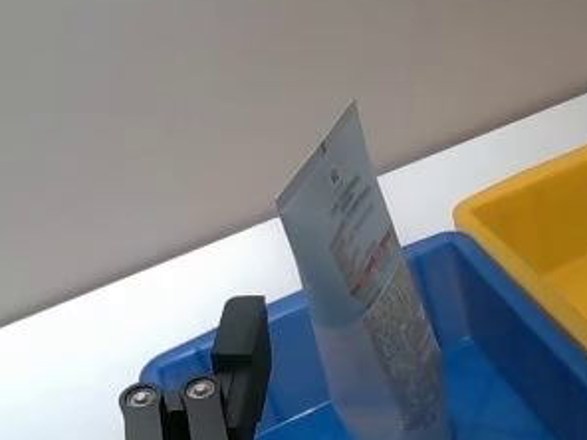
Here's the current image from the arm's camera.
(1) Looking at this photo, is the tube near (x=369, y=310) farther from the camera than point (x=10, y=316)?
Solution: no
(2) Looking at this photo, is point (x=26, y=379) farther from the camera than point (x=572, y=425)?
Solution: yes
(3) How far into the scene is point (x=151, y=104), counting from the camera?
Solution: 51 centimetres
(4) Estimate depth: point (x=149, y=10).
Solution: 49 centimetres
(5) If I'm looking through this camera, how far away is point (x=242, y=34)?
Solution: 51 centimetres
(6) Measure how far the tube near (x=369, y=310) and point (x=151, y=104) are from each other.
Solution: 28 centimetres
(7) How far into the scene is point (x=100, y=215), counting from the camera?
Solution: 54 centimetres
